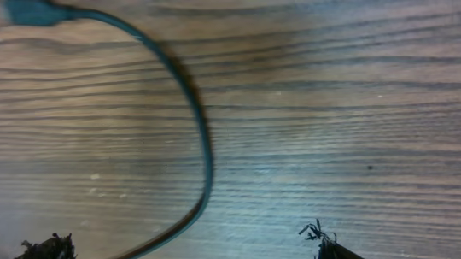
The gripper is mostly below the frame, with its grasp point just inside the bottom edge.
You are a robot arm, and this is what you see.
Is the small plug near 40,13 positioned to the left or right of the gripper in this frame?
Left.
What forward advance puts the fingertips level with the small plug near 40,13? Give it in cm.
7.4 centimeters.
